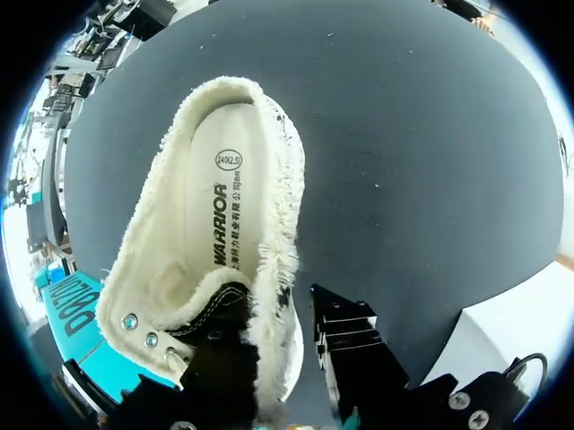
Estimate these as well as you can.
- Based on this photo, what's the distance between the surface at (310, 320) and the surface at (226, 150), in millimeters? Number only.
= 136
- the surface at (310, 320) or the surface at (320, 115) nearer to camera
= surface at (320, 115)
- Can you estimate how far the surface at (343, 215) is from the surface at (230, 132), in millimeters? Number only.
= 85
- How far does the surface at (389, 338) lie from the point of view of this shot, in millimeters? Number only.
= 133
